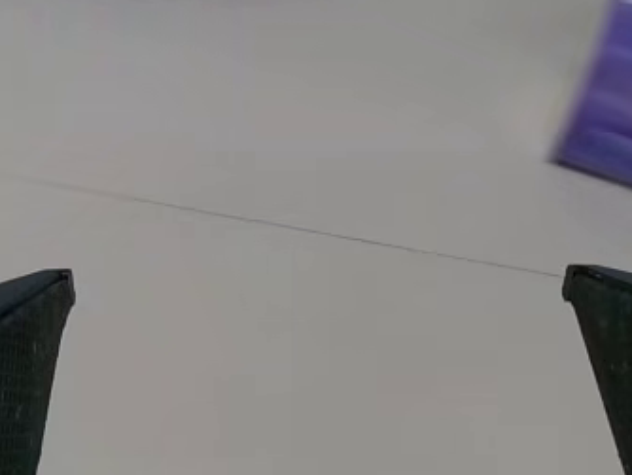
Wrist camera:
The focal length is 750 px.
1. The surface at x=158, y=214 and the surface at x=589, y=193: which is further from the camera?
The surface at x=589, y=193
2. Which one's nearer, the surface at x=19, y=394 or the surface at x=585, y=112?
The surface at x=19, y=394
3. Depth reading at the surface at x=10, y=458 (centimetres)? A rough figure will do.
8 centimeters
